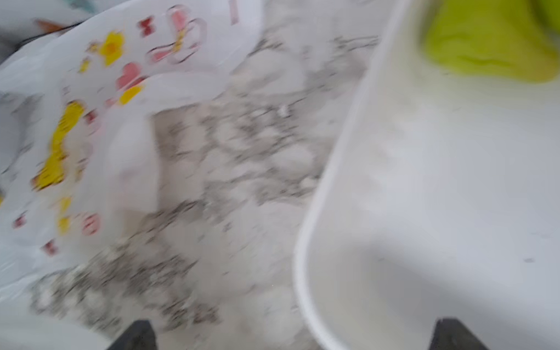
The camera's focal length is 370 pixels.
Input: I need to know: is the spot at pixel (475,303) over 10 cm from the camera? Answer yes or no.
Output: Yes
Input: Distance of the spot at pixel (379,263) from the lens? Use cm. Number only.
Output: 28
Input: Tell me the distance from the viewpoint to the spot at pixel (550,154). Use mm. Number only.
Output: 242
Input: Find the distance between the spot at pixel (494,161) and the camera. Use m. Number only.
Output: 0.26
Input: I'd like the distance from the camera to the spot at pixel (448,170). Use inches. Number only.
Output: 11
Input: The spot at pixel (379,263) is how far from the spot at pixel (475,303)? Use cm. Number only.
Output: 7
